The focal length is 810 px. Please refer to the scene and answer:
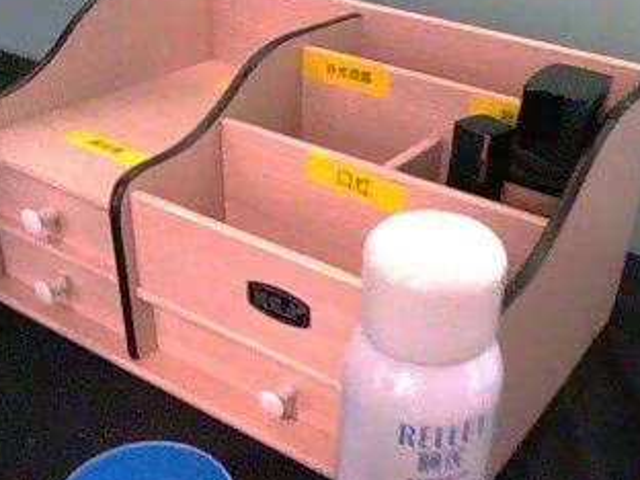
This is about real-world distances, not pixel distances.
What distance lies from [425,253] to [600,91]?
14.6 cm

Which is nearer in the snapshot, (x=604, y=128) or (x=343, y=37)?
(x=604, y=128)

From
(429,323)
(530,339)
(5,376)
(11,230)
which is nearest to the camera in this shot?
(429,323)

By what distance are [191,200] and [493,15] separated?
23.7 cm

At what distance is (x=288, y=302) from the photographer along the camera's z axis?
304 mm

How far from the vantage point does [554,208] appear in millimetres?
310

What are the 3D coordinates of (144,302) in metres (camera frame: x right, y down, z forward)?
(-0.077, 0.028, 0.365)

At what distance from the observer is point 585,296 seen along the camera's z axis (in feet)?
1.157

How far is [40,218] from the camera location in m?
0.375

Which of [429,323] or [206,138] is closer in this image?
[429,323]

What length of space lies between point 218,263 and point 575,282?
0.478 ft

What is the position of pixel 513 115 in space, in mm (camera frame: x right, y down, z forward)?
(84, -53, 347)

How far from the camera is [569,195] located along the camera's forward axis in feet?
0.946

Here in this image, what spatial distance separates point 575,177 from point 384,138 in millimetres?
124

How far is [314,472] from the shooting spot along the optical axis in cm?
32.6

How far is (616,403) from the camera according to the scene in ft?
1.187

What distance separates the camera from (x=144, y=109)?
438 millimetres

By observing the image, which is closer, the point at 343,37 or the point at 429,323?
the point at 429,323

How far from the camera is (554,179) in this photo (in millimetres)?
305

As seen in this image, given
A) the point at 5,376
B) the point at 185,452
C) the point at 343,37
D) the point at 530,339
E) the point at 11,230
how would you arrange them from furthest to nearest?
the point at 343,37 > the point at 11,230 > the point at 5,376 > the point at 530,339 > the point at 185,452

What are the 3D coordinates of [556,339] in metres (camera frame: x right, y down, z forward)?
(0.100, 0.042, 0.332)

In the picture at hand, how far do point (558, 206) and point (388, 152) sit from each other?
12.5cm

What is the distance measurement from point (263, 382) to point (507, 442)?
0.105 m
